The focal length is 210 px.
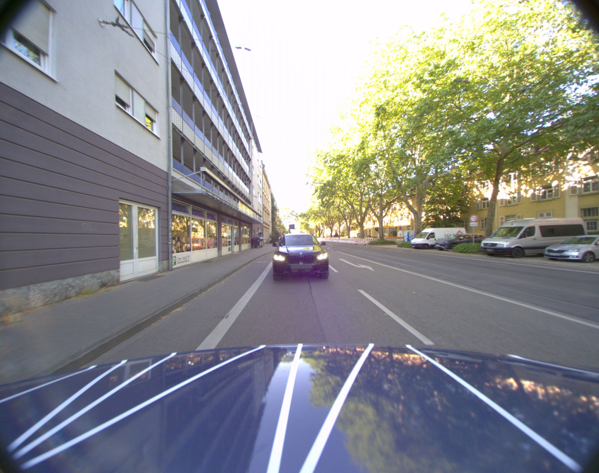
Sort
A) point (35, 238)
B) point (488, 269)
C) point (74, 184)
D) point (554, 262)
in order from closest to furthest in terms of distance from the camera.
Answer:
point (35, 238) → point (74, 184) → point (488, 269) → point (554, 262)

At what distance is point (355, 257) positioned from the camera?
15.7m

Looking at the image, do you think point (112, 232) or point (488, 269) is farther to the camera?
point (488, 269)

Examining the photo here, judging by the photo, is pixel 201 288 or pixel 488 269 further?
pixel 488 269

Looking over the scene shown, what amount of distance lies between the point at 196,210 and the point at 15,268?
8.26m

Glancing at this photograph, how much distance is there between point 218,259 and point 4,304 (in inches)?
411

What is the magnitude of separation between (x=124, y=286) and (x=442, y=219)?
39.3 m

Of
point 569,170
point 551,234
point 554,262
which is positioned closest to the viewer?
point 554,262

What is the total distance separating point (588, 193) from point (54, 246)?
35.9 metres

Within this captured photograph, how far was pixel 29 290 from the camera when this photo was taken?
389 centimetres

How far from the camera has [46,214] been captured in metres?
4.17

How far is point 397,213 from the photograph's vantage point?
53.9 metres

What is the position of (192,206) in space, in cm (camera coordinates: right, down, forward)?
(-541, -165, 1056)

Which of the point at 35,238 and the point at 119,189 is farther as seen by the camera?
the point at 119,189

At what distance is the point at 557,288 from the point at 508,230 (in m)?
12.4

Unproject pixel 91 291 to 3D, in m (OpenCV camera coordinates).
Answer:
(-5.07, 1.27, 5.10)

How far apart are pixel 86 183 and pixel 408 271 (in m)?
11.1

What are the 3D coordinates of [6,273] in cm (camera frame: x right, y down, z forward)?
(-500, 58, 358)

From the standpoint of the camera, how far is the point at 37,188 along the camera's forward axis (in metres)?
4.02

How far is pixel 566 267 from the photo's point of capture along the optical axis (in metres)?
10.7

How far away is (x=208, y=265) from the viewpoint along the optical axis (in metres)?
11.2

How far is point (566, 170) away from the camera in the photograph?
21.2 meters

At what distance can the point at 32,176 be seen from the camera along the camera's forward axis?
3973 mm
